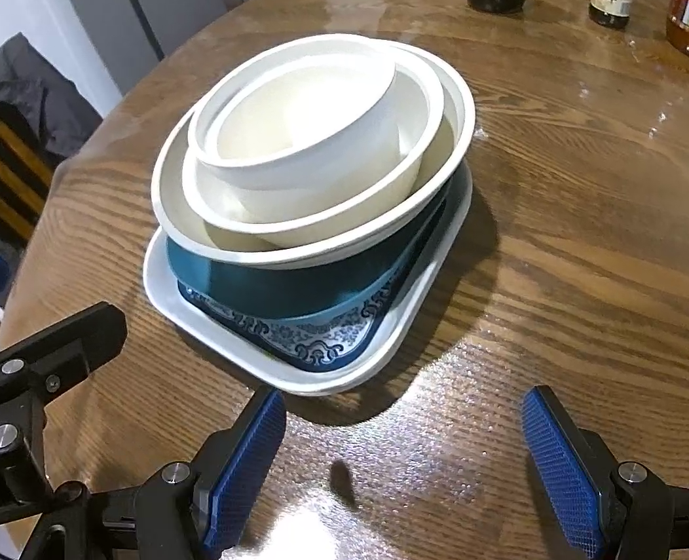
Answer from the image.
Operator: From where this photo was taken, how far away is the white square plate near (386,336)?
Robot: 6.2 inches.
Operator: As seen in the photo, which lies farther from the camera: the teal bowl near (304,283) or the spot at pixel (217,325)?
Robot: The spot at pixel (217,325).
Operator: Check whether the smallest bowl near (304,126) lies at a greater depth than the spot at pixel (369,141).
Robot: Yes.
